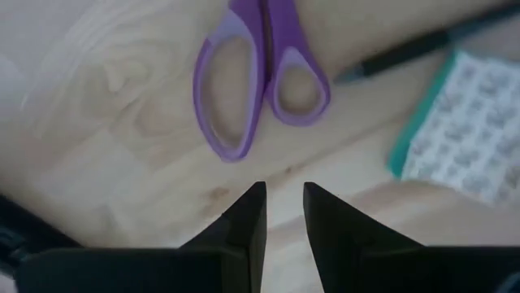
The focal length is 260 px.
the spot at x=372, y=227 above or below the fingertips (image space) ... Below.
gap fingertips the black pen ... 105 mm.
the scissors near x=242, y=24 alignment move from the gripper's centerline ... 19 mm left, 68 mm up.
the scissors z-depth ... 123 mm.
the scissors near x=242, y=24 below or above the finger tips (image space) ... Above.
